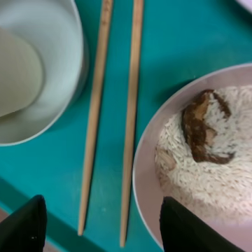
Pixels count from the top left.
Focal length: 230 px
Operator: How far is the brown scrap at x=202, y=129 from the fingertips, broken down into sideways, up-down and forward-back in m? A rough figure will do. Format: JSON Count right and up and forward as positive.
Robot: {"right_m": 0.06, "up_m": 0.02, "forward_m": 0.04}
